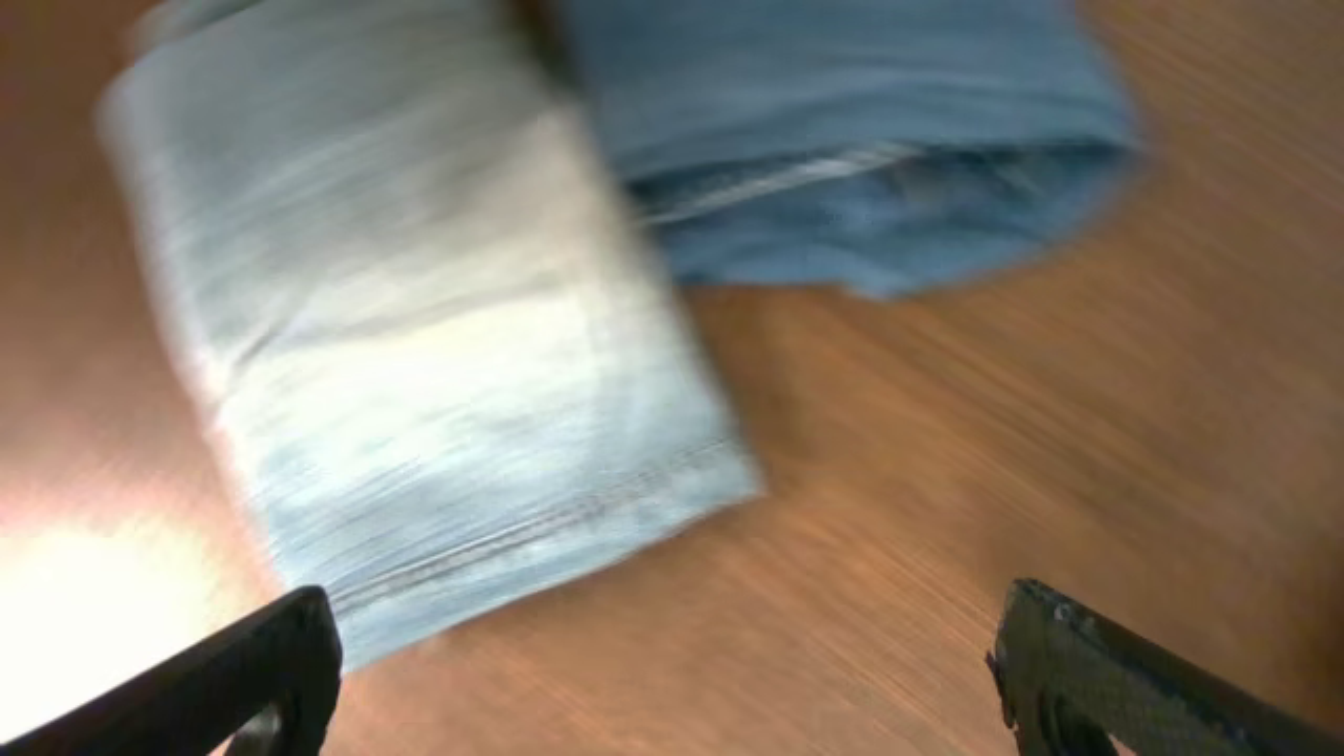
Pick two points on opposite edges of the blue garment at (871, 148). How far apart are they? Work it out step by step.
Actual size ≈ 18.5 cm
Opposite edges: (603, 148), (1137, 148)
Size in the image = 1137 - 603 = 534 px
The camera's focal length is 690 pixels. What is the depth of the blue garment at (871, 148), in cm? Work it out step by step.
Distance = focal length · actual size / size in the image = 690 · 18.5 / 534 = 23.9 cm
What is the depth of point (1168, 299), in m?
0.277
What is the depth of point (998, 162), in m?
0.255
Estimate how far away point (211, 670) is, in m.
0.070
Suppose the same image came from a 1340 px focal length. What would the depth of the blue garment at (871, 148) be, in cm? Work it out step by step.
Distance = focal length · actual size / size in the image = 1340 · 18.5 / 534 = 46.4 cm
